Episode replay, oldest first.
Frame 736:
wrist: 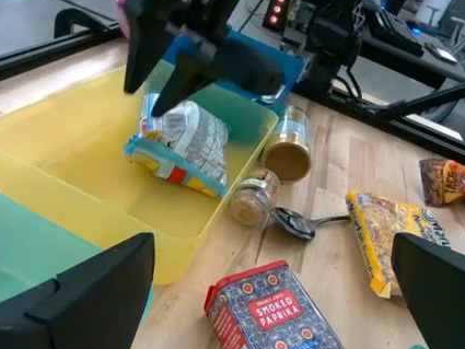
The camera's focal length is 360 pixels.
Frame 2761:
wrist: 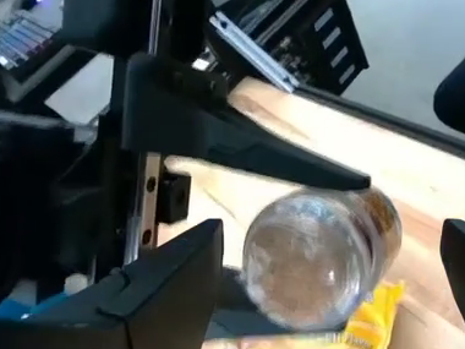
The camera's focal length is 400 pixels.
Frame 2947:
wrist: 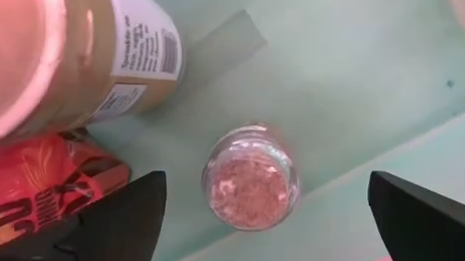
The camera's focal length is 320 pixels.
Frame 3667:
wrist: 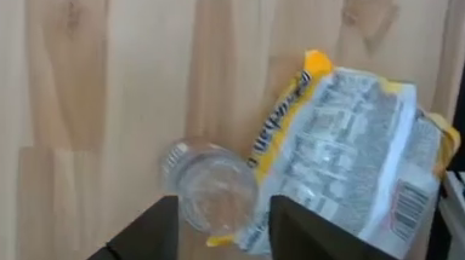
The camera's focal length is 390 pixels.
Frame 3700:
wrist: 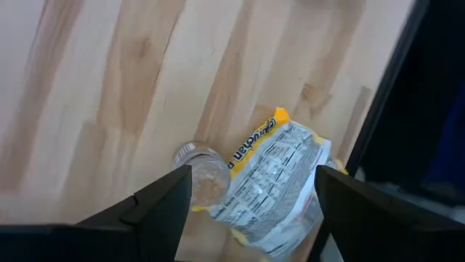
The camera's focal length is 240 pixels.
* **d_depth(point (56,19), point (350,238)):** 0.085 m
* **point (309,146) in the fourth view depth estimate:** 0.219 m
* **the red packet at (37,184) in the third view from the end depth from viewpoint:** 0.124 m
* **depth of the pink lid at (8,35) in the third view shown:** 0.066 m
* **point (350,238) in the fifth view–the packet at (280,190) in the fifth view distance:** 0.126 m
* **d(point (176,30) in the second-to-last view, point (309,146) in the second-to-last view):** 0.096 m
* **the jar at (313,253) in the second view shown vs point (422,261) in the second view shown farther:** point (422,261) in the second view shown
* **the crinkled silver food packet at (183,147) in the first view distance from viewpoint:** 0.349 m
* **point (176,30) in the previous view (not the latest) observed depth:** 0.213 m
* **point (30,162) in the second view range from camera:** 0.132 m
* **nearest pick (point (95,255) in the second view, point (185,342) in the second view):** point (185,342) in the second view
